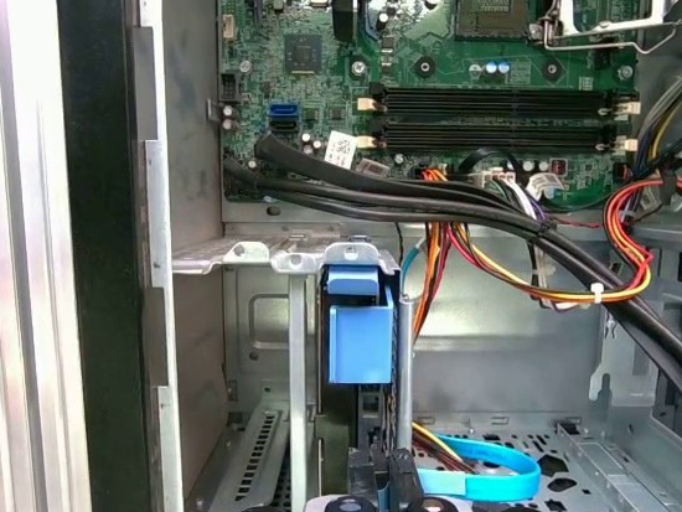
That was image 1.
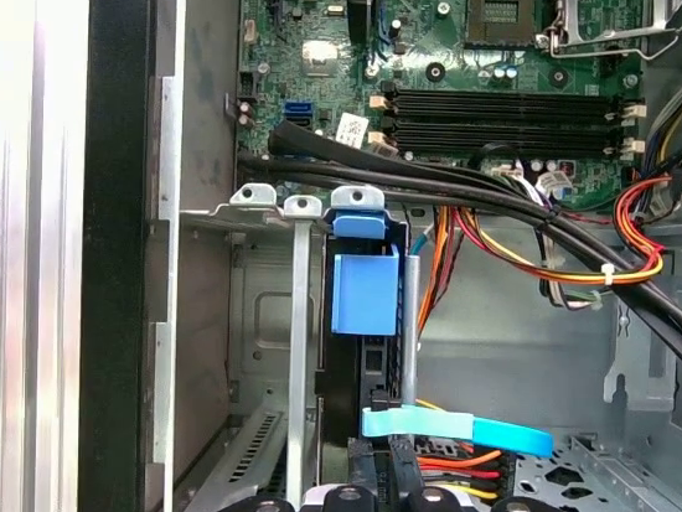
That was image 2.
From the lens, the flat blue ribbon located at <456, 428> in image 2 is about 0.152 m away.
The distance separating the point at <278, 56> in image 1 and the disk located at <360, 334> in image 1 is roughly 0.195 m.
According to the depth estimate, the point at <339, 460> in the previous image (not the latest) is 0.175 m from the camera.
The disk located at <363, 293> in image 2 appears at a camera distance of 0.162 m.
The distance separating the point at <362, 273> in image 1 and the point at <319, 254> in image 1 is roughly 0.016 m.
